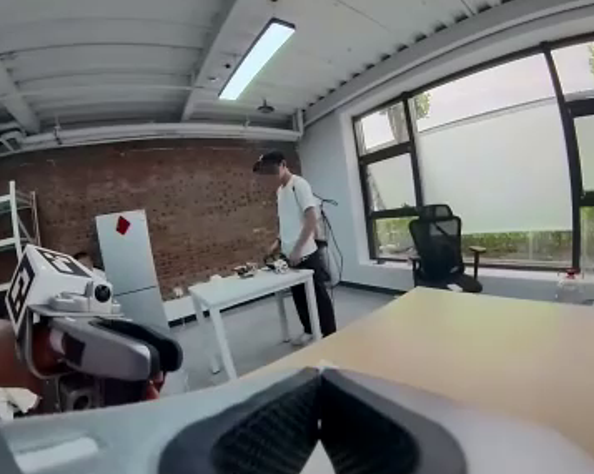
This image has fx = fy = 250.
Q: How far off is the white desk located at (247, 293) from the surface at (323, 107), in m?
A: 3.12 meters
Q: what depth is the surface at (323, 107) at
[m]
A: 3.55 meters
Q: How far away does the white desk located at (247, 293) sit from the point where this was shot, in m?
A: 1.60 meters
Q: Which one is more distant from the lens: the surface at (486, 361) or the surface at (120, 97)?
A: The surface at (120, 97)
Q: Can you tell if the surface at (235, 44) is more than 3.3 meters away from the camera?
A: No
